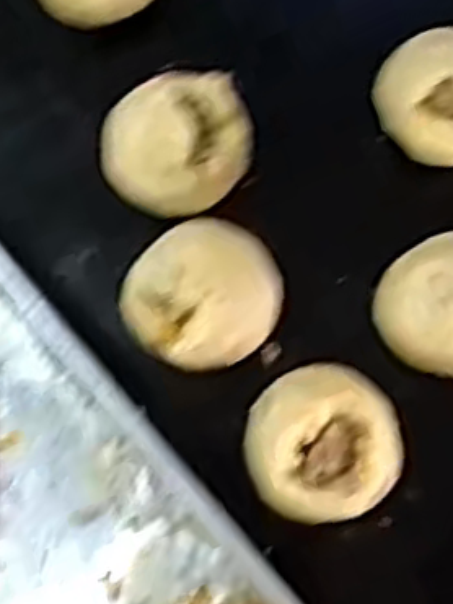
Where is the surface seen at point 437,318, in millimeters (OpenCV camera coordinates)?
(107, 7, 517)

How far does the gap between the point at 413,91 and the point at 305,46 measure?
6.81 inches

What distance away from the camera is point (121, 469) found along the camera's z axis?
553 mm

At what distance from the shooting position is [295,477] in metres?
0.507

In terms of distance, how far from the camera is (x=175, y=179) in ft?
1.745

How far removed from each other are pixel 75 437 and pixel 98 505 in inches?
1.49

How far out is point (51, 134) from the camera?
594mm

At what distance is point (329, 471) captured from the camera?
1.673ft

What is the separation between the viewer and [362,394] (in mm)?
525

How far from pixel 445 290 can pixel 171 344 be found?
144 mm

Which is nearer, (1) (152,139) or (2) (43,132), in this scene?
(1) (152,139)

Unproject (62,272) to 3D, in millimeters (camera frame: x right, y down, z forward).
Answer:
(-95, -17, 578)

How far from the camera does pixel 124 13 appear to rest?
0.568 m

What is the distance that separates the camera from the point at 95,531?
551mm

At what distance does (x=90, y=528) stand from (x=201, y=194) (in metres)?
0.189

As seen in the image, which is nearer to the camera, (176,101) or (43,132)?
(176,101)

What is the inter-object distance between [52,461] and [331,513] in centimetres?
15.4

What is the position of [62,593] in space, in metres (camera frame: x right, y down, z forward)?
(-0.087, 0.152, 0.547)

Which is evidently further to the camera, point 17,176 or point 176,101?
point 17,176

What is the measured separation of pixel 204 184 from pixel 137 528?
18.7 cm

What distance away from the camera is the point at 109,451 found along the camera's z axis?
0.553m
